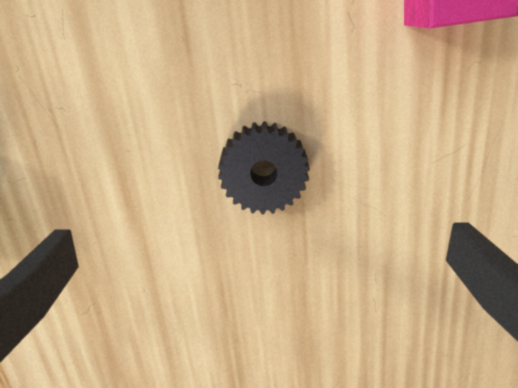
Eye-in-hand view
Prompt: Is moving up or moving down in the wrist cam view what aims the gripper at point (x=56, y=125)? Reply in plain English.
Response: In my own camera frame, to point at point (x=56, y=125) I have to go up.

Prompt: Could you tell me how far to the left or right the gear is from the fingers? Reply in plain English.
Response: The lateral move that lines the hand up with the gear is 0.4 centimeters to the right.

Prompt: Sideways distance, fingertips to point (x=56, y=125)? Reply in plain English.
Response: Measured sideways from the fingers, the position of point (x=56, y=125) is 8.8 centimeters to the left.

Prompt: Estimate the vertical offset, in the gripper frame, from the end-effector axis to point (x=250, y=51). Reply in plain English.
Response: In the tool frame, the up-or-down offset from the tool line to point (x=250, y=51) is 4.8 centimeters up.

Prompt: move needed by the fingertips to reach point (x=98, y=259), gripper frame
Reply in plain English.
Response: The end effector reaches point (x=98, y=259) with its fingertips after moving 8.0 centimeters to the left, 5.0 centimeters down and 7.2 centimeters forward.

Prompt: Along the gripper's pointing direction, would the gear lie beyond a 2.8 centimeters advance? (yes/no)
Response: yes

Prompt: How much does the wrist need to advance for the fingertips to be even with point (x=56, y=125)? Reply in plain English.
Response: The forward distance from the fingertips along the tool axis to point (x=56, y=125) is 7.2 centimeters.

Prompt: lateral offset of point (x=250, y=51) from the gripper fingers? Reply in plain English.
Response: The off-center distance of point (x=250, y=51) from the gripper centerline is 0.4 centimeters to the left.

